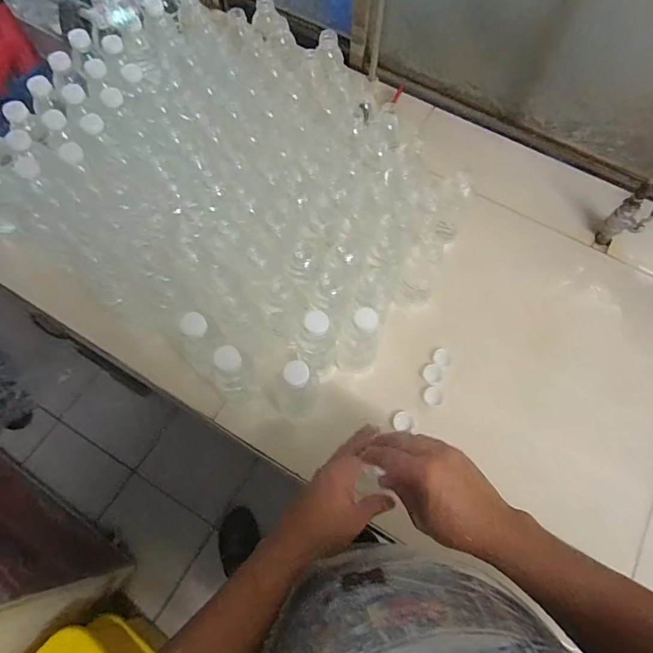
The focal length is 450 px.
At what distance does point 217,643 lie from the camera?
0.374 m

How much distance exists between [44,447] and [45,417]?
0.094 m

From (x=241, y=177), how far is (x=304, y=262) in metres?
0.176

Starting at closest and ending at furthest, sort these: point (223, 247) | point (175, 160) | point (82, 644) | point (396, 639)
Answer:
point (396, 639)
point (223, 247)
point (175, 160)
point (82, 644)

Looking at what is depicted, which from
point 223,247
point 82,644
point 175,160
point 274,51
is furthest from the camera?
point 82,644

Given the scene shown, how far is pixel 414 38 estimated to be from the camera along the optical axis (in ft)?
3.060

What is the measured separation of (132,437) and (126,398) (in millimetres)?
140

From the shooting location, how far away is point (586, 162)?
913 mm

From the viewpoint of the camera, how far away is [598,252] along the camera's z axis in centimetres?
83.9

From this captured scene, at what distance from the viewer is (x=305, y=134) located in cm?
72.5

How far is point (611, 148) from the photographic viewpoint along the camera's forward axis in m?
0.868

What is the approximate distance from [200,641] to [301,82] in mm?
787

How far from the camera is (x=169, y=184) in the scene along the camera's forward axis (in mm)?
663

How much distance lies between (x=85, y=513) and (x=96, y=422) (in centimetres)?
33.7

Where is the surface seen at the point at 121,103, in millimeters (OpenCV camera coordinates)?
(-330, -360, 727)

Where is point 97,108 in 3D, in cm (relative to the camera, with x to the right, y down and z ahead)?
(-37.3, -35.7, 73.6)

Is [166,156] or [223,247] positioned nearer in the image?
[223,247]

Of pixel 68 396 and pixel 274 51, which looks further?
pixel 68 396

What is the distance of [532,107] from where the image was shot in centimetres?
89.2

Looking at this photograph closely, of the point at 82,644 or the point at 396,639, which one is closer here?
the point at 396,639

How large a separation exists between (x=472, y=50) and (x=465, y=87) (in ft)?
0.222

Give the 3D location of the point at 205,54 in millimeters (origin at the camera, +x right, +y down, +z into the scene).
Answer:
(-208, -468, 775)

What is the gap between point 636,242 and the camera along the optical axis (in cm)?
83.7
